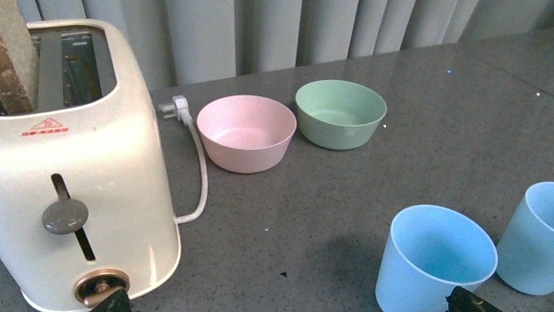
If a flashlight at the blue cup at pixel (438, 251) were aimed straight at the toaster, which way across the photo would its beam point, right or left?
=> Left.
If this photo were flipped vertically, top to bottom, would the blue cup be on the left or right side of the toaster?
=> Right.
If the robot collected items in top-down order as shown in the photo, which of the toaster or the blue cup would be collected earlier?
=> The toaster.
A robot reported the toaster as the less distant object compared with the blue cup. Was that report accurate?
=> Yes.
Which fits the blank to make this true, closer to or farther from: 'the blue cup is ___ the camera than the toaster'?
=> Farther from.
